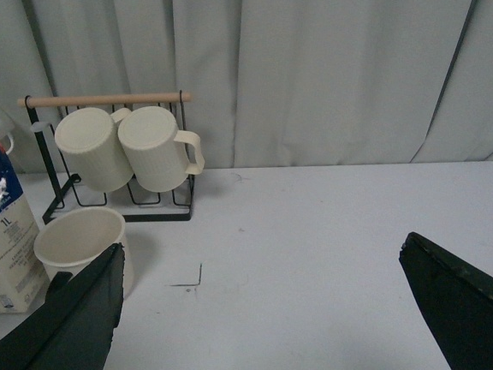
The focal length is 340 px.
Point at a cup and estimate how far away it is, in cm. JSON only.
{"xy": [151, 138], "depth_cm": 41.8}
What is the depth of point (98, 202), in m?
0.55
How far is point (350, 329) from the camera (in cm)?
35.6
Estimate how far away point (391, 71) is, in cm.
52.1
